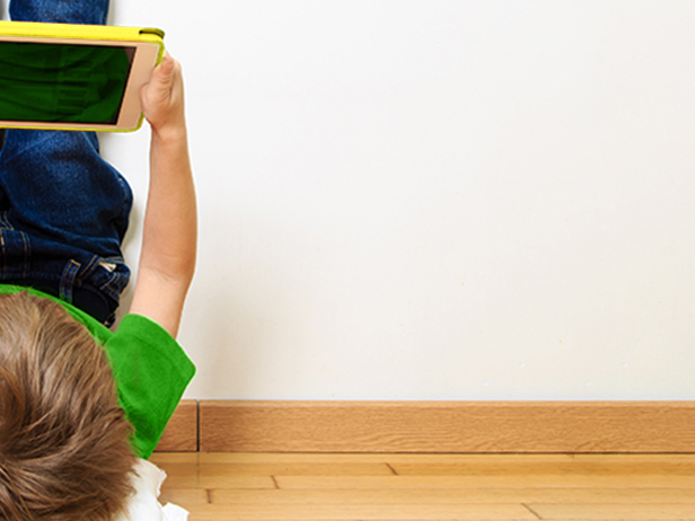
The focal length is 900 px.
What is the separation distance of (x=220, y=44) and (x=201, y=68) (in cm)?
4

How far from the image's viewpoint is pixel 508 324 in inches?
48.5

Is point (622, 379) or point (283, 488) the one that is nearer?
point (283, 488)

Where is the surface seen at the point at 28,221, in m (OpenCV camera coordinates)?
(-0.38, -0.05, 1.05)

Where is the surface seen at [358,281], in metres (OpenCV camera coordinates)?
(0.01, 0.03, 1.20)

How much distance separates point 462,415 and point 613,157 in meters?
0.40

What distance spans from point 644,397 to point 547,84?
1.47 ft

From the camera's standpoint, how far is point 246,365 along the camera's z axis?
1.18 m

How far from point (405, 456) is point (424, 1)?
60 cm

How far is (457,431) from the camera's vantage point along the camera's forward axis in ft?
3.94

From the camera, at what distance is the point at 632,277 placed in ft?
4.12

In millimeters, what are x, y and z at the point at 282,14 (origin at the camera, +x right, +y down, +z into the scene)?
(-85, -321, 1169)

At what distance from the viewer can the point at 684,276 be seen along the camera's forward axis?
126 cm

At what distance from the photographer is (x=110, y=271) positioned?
104 centimetres

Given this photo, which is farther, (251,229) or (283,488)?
(251,229)

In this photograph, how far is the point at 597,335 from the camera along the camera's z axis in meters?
1.25

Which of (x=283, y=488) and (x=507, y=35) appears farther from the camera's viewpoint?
(x=507, y=35)

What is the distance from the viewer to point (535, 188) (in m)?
1.23

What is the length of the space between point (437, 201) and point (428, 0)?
0.26m

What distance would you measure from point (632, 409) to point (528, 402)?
140 millimetres

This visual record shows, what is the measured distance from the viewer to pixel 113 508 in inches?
28.1
